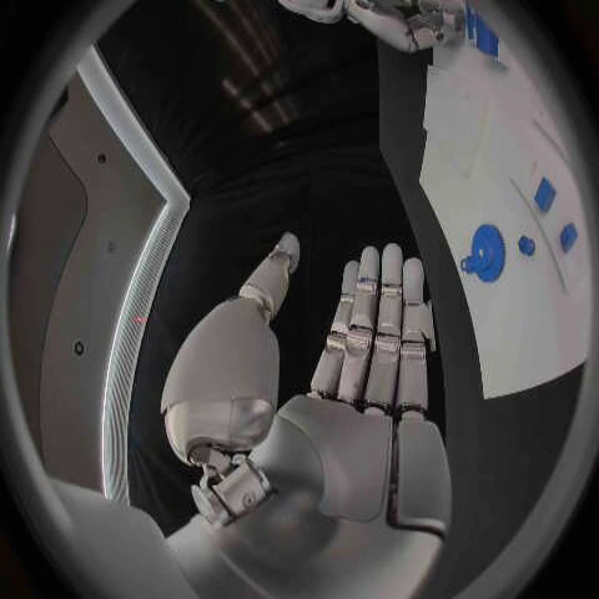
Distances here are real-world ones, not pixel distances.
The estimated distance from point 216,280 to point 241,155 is 0.889 meters.
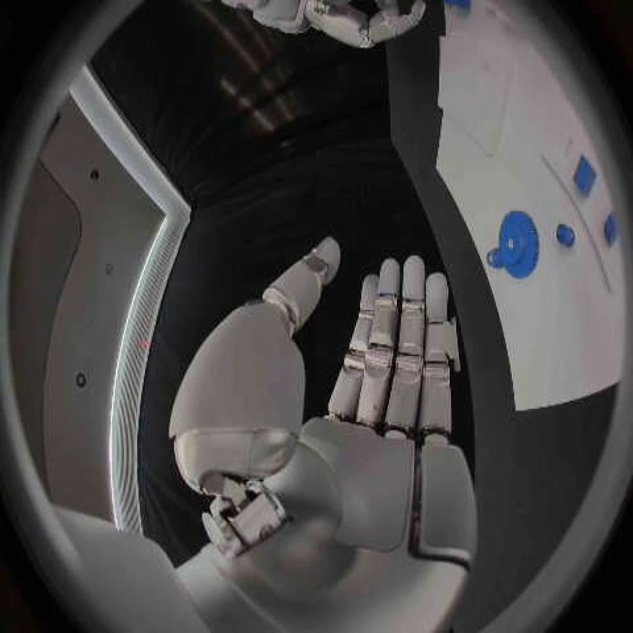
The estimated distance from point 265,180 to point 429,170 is 1.150 meters.
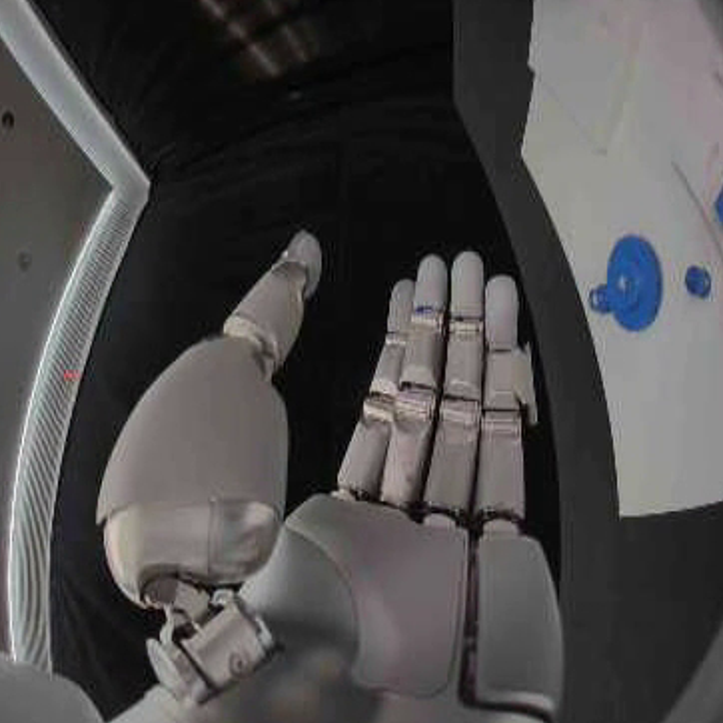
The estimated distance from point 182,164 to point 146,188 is 0.341 meters.
